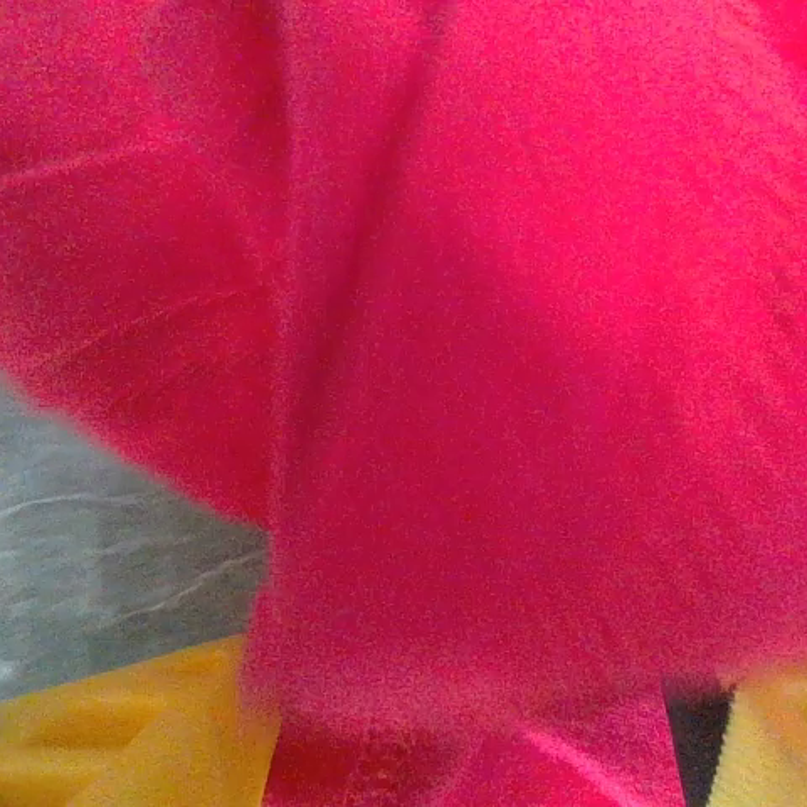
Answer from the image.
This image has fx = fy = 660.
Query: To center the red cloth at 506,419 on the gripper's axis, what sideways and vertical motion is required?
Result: 5 millimetres to the right and 31 millimetres up
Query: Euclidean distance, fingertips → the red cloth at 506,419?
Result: 33 millimetres
